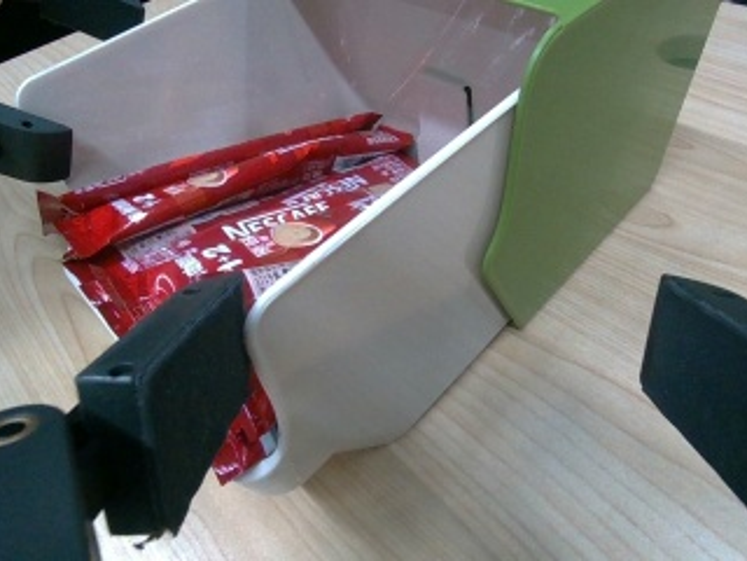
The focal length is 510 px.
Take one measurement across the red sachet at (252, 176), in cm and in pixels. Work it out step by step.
Real size: about 13.4 cm
Edges: (67, 240), (394, 128)
Size in pixels = sqrt((394 - 67)^2 + (240 - 128)^2) = 346 px
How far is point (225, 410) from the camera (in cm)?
8.1
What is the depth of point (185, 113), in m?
0.198
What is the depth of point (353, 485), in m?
0.181
